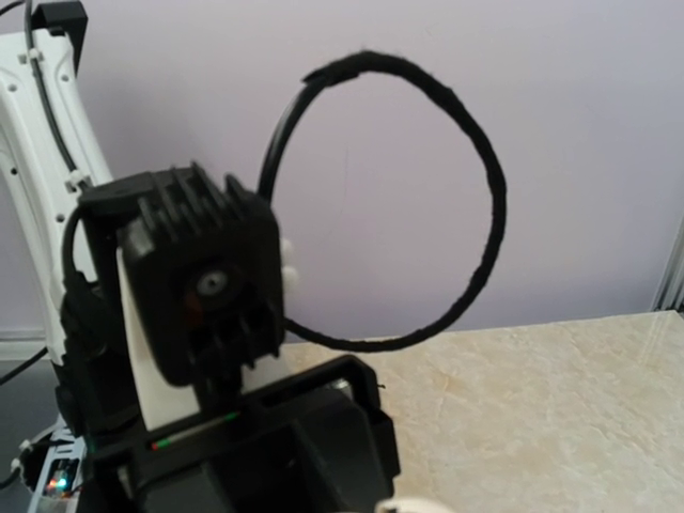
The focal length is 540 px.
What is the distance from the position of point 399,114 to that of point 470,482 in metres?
0.40

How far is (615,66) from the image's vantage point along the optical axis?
60.7 cm

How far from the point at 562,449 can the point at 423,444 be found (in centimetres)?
14.6

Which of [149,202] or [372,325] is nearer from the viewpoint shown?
[149,202]

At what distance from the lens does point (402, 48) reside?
22.27 inches

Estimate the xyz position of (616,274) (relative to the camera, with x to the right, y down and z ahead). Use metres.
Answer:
(0.423, 0.026, 0.771)

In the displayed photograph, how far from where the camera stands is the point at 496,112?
618mm

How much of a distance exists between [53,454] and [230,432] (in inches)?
17.81

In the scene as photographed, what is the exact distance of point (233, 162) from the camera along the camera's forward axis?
1.985 ft

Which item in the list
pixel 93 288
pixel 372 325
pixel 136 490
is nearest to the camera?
pixel 136 490

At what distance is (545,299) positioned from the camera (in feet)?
2.54

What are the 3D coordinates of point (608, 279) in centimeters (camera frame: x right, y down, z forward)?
(41.1, 3.4, 77.4)

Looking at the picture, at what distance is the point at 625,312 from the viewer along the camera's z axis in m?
0.81

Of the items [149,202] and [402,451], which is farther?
[402,451]

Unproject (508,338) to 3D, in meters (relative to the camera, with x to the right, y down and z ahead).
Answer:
(0.224, 0.106, 0.690)

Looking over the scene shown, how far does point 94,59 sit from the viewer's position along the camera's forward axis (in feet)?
1.72

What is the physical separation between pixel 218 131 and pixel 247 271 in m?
0.50

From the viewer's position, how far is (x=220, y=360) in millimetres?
133

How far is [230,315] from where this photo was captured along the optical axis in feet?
0.42

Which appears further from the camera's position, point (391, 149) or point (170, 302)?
point (391, 149)

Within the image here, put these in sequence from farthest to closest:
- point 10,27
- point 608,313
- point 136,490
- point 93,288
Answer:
point 608,313 > point 10,27 > point 93,288 > point 136,490

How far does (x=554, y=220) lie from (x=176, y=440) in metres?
0.66

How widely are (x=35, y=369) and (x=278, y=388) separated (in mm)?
563
